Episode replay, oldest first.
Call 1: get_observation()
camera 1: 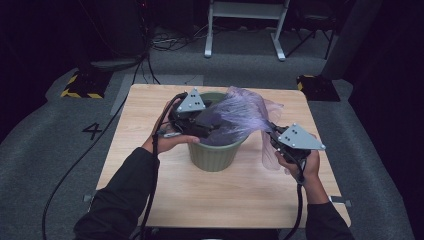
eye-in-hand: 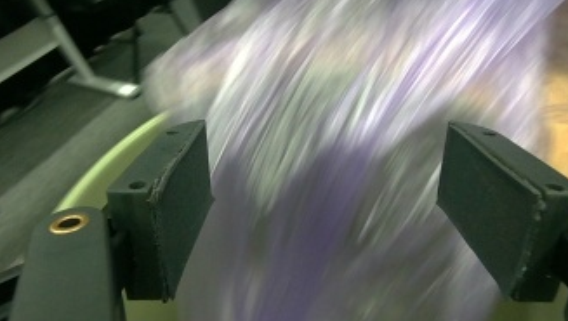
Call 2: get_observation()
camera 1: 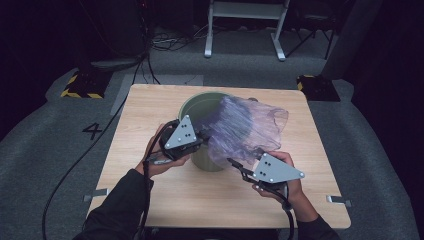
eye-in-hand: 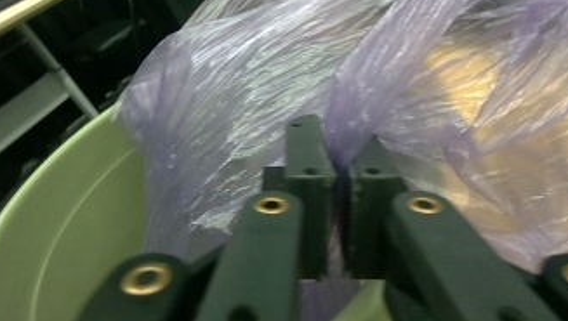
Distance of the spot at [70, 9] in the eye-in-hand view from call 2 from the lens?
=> ~79.5 inches
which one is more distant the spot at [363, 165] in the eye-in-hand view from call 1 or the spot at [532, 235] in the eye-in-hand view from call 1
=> The spot at [363, 165] in the eye-in-hand view from call 1
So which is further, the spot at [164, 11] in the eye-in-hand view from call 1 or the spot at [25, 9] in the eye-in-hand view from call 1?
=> The spot at [164, 11] in the eye-in-hand view from call 1
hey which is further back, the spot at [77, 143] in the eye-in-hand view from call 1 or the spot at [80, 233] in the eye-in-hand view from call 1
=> The spot at [77, 143] in the eye-in-hand view from call 1
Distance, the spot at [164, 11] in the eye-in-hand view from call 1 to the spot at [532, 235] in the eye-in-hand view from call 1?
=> ~102.9 inches
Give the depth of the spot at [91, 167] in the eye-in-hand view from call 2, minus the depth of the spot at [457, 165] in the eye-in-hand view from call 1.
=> 5.6 inches
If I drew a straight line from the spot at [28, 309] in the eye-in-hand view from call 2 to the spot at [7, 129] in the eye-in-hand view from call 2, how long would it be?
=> ~76.8 inches
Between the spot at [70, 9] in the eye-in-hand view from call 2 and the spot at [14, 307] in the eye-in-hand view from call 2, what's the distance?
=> ~90.1 inches
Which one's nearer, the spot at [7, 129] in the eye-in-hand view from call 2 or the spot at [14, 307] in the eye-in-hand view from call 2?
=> The spot at [14, 307] in the eye-in-hand view from call 2
